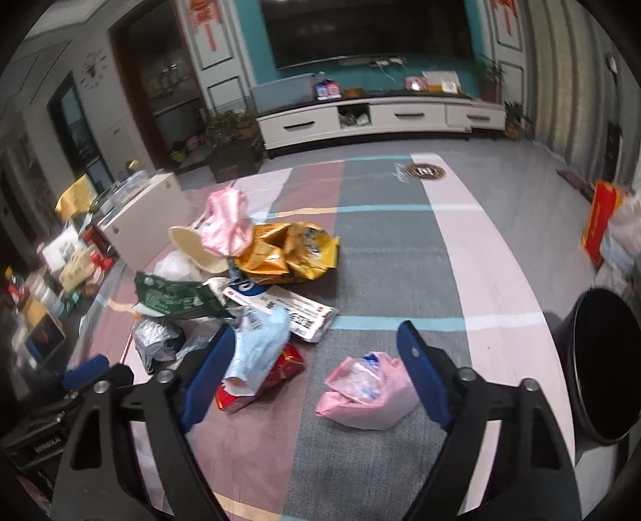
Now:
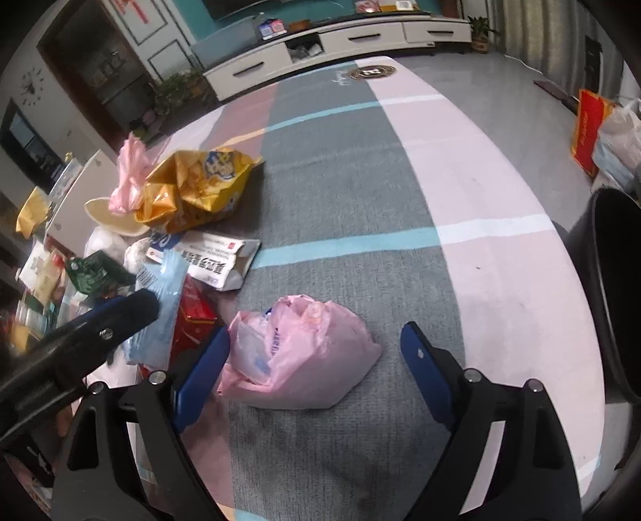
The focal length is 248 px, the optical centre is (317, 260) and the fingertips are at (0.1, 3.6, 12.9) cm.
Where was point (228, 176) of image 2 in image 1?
[315, 250]
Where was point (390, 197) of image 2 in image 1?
[437, 292]
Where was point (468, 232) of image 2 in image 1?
[486, 323]
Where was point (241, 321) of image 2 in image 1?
[354, 364]
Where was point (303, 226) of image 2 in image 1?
[372, 303]
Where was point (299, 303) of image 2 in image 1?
[386, 357]
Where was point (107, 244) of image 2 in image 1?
[184, 272]
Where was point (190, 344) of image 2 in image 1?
[277, 378]
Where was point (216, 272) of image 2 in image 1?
[305, 326]
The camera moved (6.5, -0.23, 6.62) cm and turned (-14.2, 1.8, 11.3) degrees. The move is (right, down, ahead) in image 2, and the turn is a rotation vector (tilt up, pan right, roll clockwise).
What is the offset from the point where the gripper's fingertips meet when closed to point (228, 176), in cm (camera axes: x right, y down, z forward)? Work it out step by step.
Match in image 1: (315, 250)
Lens distortion: too large to triangulate
Depth ≈ 19.9 cm
Right of the camera ≈ -7.8 cm
Down from the camera ≈ -7.3 cm
Offset = (right, down, depth) − fingertips = (-7.8, -7.3, 19.9) − (0.1, 3.6, 12.9) = (-7.9, -10.9, 7.0) cm
Would the fingertips close on that exact spot? no
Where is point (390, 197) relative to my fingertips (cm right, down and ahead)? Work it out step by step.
Match in image 1: (437, 292)
Lens distortion: too large to triangulate
Depth ≈ 18.9 cm
Right of the camera ≈ 5.9 cm
Down from the camera ≈ -5.1 cm
Offset = (right, down, depth) − fingertips = (5.9, -5.1, 18.9) − (0.1, 3.6, 12.9) = (5.8, -8.7, 6.0) cm
Would the fingertips close on that exact spot? no
